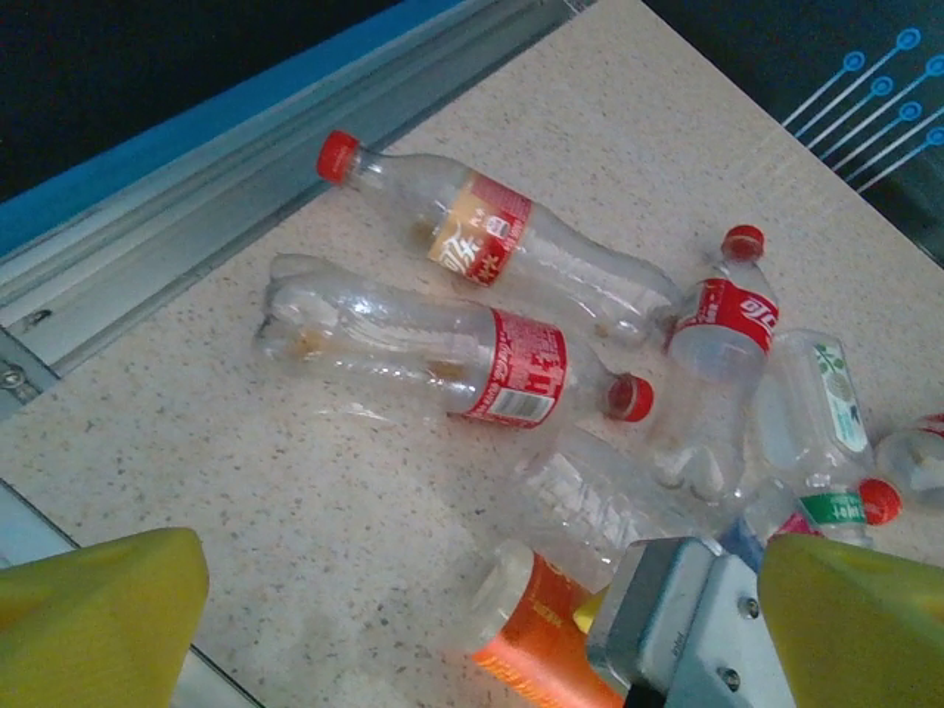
is the gripper right of the red label at (522, 391)
no
How far in the gripper's pointing direction does the red label at (522, 391) lie beyond the fingertips (cm)?
Something like 20.0 centimeters.
